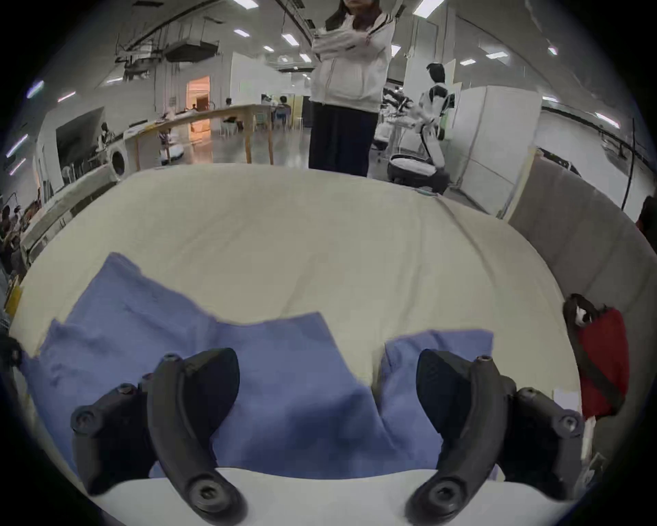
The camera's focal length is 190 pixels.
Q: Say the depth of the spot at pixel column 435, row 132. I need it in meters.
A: 1.55 m
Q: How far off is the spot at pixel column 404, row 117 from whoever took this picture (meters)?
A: 2.43 m
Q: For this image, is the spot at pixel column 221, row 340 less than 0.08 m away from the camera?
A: no
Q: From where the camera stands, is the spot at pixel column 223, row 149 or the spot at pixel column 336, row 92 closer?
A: the spot at pixel column 336, row 92
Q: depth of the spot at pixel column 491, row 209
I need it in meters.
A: 1.78 m
